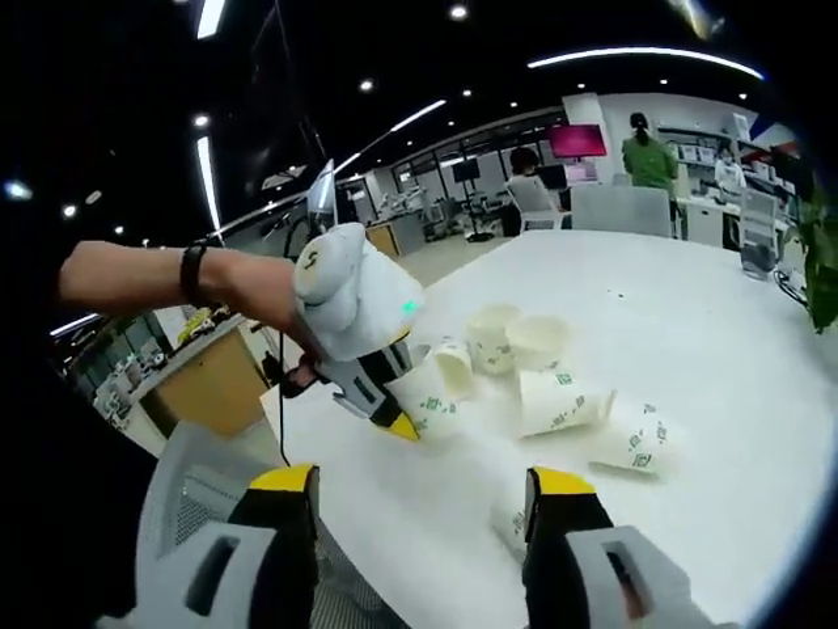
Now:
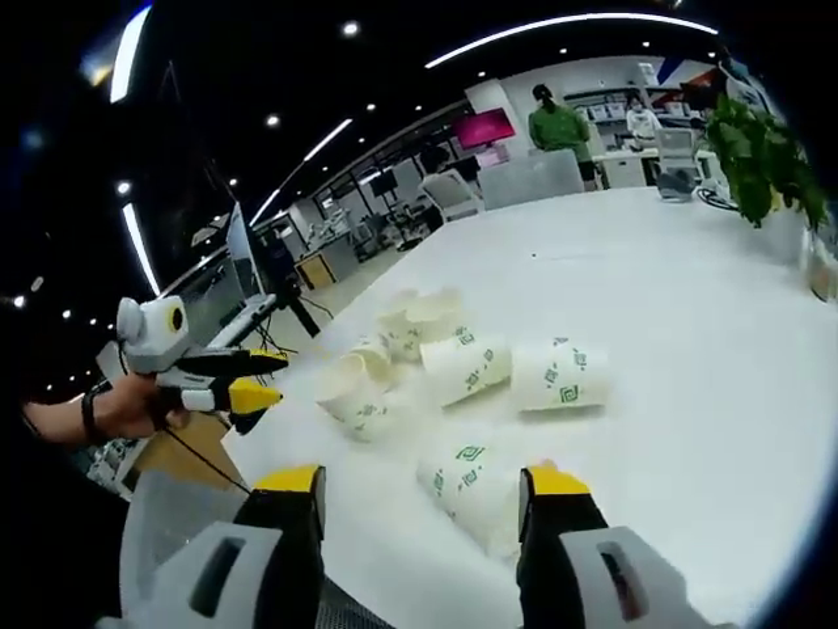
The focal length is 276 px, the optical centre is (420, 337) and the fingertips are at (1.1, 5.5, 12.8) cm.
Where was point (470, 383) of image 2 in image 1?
[555, 422]
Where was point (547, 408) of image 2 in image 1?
[618, 466]
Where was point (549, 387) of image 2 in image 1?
[630, 450]
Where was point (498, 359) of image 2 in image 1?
[585, 406]
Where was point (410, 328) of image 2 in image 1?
[501, 344]
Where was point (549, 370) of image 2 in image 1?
[635, 435]
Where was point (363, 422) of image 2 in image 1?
[426, 416]
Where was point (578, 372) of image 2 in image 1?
[656, 444]
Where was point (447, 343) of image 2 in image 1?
[543, 377]
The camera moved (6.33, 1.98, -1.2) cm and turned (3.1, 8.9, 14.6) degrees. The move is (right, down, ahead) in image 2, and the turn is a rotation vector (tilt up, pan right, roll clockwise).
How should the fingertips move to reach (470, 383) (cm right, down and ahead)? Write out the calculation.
In image 1: (555, 422)
Lens distortion: too large to triangulate
Estimated depth: about 26.3 cm
Right of the camera: about 4.9 cm
Down from the camera: about 4.5 cm
Offset = (right, down, depth) - fingertips = (4.9, 4.5, 26.3) - (1.1, 5.5, 12.8) = (3.8, -1.0, 13.5) cm
Between the fingers? no
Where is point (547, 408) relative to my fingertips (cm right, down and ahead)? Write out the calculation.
In image 1: (618, 466)
Lens distortion: too large to triangulate
Estimated depth: about 21.3 cm
Right of the camera: about 11.0 cm
Down from the camera: about 6.1 cm
Offset = (right, down, depth) - fingertips = (11.0, 6.1, 21.3) - (1.1, 5.5, 12.8) = (9.9, 0.6, 8.5) cm
Between the fingers? no
